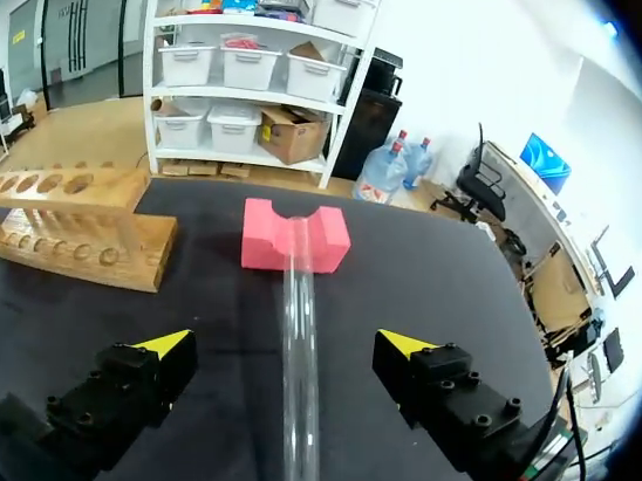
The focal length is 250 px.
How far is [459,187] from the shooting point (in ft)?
5.449

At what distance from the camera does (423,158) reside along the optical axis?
1.771 m

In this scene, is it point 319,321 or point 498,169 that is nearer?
point 319,321

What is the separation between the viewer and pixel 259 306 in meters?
0.173

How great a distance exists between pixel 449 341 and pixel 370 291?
3.78 inches

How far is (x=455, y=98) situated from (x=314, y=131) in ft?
4.396

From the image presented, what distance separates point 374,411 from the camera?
141mm

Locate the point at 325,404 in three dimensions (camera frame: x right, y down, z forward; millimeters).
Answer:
(6, 107, 137)

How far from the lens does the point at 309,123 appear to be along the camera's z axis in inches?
50.53

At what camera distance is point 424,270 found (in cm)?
25.8

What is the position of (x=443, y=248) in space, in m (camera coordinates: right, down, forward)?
(0.162, 0.010, 0.300)

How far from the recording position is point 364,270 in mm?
229

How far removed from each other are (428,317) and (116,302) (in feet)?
0.876

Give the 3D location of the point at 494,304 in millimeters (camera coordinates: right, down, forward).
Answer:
(234, 82, 262)

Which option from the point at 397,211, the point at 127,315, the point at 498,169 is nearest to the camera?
the point at 127,315

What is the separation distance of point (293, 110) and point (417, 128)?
1.125 metres

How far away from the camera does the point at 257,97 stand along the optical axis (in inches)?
43.07

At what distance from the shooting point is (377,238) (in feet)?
0.880

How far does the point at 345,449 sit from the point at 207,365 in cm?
10.7

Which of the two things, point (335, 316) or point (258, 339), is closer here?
point (258, 339)

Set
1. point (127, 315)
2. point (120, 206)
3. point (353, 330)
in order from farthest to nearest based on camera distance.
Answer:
point (353, 330)
point (127, 315)
point (120, 206)

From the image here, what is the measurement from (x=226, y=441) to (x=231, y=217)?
0.621 ft
